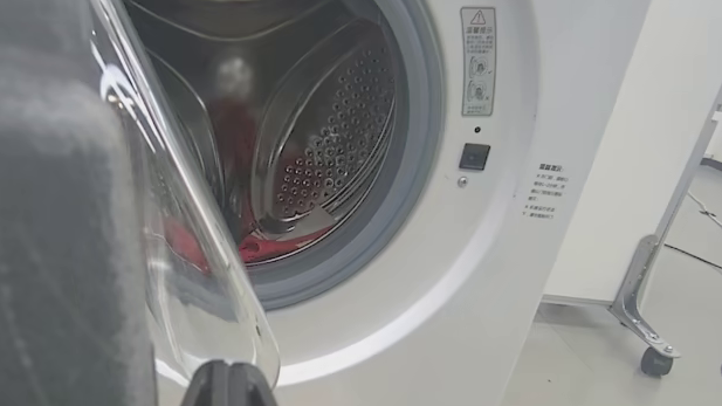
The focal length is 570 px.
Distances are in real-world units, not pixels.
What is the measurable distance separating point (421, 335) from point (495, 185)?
0.474ft

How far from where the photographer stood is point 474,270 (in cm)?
53.0

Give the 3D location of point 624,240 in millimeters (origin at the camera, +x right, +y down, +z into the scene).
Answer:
(493, 80, 1239)

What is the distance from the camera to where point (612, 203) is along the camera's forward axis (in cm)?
120.4

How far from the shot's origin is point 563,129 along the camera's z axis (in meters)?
0.49

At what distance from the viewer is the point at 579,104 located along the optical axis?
48.7cm

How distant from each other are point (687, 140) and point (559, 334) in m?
0.43

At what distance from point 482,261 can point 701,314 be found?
1350mm

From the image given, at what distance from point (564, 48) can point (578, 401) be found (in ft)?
2.66

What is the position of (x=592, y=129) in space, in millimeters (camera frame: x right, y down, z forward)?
(167, -51, 491)

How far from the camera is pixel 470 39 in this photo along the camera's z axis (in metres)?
0.47

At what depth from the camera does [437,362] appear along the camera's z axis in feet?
1.82

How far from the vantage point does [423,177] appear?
501 millimetres

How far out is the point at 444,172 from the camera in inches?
19.78

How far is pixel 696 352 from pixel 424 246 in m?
1.17

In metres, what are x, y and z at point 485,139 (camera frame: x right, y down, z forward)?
(0.092, -0.046, 0.497)

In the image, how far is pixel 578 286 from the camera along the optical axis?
1.27 m
